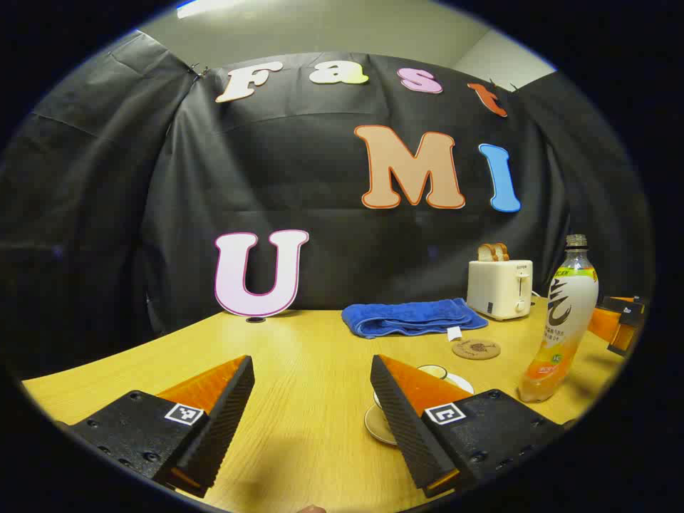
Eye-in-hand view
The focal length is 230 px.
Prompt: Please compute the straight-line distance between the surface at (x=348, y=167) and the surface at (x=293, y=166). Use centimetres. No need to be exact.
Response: 16 centimetres.

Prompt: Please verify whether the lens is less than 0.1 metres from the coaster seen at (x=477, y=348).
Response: Nope.

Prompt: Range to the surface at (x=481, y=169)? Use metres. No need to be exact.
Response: 0.59 metres.

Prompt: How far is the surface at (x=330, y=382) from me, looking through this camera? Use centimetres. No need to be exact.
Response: 23 centimetres.

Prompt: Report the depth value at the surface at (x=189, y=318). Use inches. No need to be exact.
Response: 21 inches.

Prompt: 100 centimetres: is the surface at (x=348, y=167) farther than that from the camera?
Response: Nope.

